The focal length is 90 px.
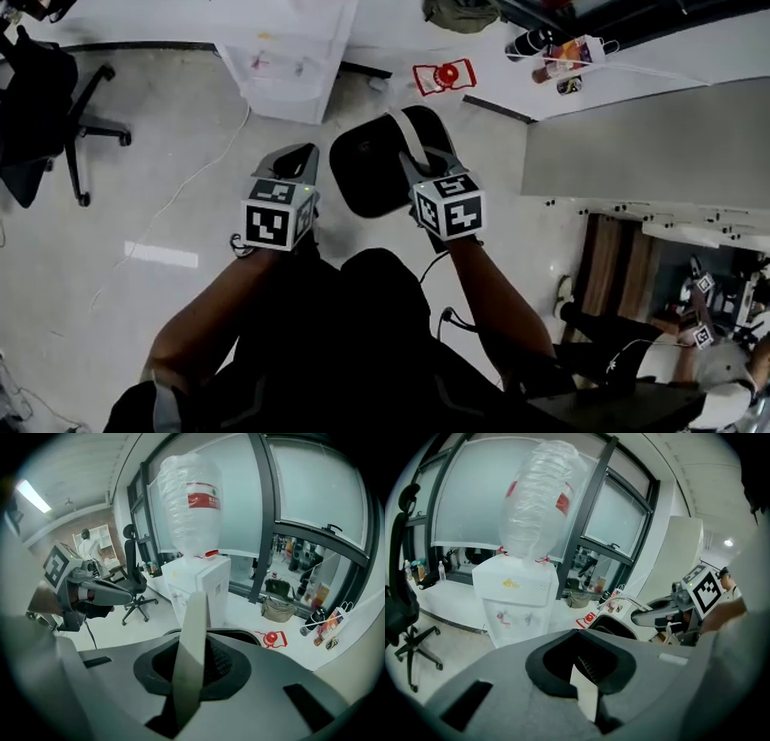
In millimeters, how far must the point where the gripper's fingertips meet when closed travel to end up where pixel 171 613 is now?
1310

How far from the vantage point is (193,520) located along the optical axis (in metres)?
0.294

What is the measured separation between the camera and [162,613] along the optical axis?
1.353 m

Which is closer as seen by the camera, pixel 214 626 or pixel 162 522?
pixel 214 626

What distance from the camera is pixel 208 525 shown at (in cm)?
31.3

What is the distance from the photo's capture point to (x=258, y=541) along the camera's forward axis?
1.947ft

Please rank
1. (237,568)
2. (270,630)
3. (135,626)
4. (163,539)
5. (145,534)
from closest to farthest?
(270,630), (237,568), (135,626), (163,539), (145,534)

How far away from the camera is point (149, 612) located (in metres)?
1.388

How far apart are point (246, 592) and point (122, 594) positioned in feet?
3.225

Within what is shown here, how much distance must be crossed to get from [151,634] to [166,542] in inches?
56.25

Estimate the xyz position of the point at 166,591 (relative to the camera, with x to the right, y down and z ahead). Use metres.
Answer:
(-0.423, 0.043, 1.385)

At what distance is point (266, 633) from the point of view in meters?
0.524

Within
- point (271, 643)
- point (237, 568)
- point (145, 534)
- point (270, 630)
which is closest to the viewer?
point (271, 643)

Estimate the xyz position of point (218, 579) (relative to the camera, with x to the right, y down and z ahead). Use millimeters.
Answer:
(115, -47, 420)

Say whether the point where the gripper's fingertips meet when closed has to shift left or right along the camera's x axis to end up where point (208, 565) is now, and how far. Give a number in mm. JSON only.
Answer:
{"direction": "right", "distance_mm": 74}

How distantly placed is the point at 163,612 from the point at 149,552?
67.89 inches

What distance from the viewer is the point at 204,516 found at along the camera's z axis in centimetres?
29.0

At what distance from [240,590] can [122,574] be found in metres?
1.767

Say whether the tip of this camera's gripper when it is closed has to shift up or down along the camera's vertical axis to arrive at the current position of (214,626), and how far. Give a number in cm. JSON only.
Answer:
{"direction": "down", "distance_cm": 20.6}

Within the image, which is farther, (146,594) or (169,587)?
(146,594)

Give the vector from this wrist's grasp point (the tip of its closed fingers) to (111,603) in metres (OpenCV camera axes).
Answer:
(-0.149, -0.025, 0.031)

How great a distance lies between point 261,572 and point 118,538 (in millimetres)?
3844

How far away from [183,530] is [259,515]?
656 millimetres

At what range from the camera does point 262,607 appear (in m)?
0.726

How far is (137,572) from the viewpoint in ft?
3.562

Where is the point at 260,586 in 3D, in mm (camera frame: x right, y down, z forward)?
(572, -23, 680)

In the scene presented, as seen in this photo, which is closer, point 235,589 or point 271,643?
point 271,643
